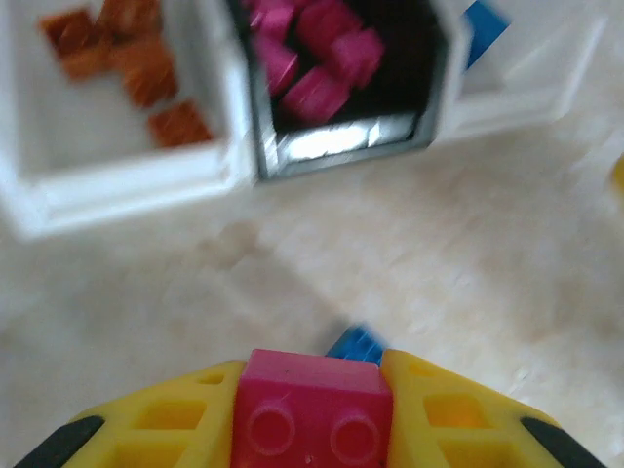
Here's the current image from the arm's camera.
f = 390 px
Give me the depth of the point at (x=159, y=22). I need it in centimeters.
25
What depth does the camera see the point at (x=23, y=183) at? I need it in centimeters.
18
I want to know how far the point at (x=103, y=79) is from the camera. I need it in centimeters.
24
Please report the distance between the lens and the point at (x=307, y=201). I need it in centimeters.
26
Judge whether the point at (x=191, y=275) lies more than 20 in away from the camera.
Nope.
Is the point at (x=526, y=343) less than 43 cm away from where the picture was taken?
Yep.
